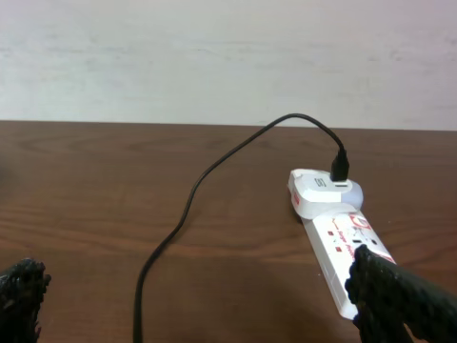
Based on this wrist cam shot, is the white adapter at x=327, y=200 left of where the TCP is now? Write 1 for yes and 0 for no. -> 0
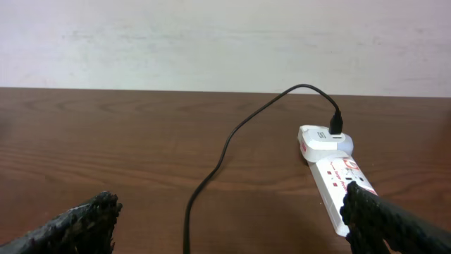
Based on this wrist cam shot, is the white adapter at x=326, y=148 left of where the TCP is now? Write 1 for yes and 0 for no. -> 0
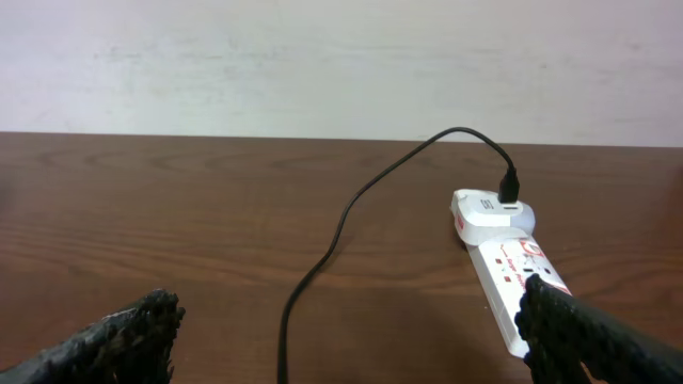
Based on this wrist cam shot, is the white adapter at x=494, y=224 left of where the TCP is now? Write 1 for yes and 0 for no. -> 0
